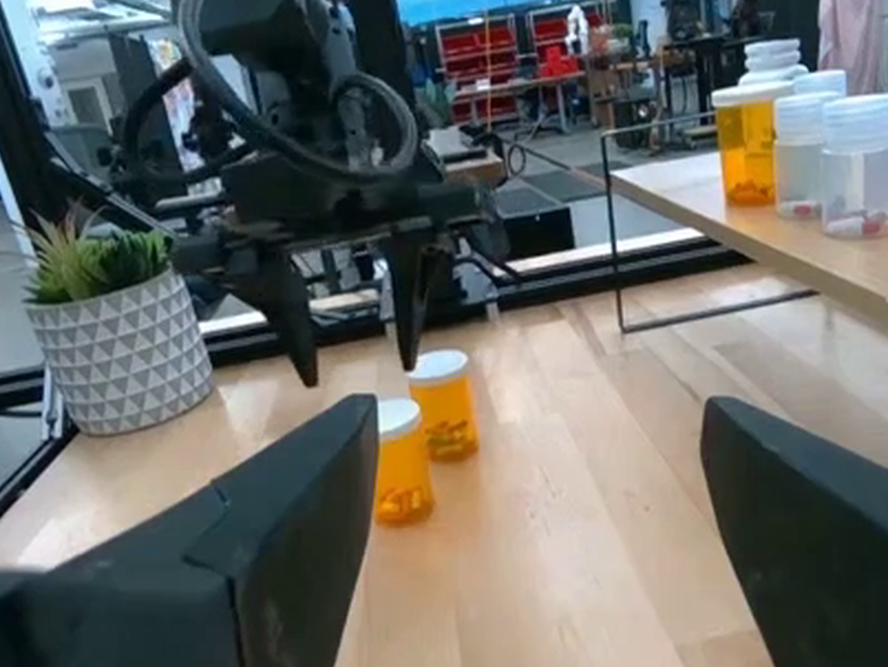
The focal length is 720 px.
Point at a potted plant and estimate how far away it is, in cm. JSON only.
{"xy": [109, 297], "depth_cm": 59.7}
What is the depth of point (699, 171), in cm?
57.0
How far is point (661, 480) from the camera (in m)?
0.439
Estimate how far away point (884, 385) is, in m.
0.502
